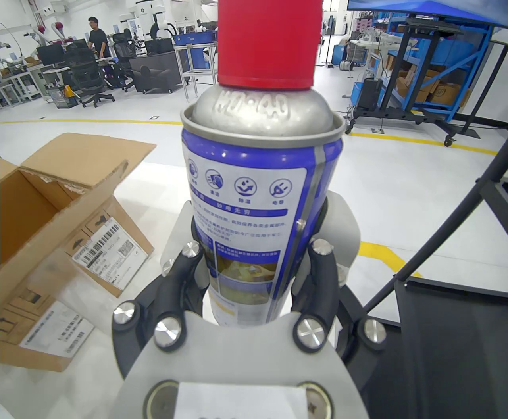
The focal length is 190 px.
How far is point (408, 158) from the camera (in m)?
1.534
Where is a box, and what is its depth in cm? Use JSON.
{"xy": [41, 200], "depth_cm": 38.8}
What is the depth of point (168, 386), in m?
0.045
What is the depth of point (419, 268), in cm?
83.3
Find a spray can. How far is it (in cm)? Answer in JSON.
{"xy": [262, 140], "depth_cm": 5.4}
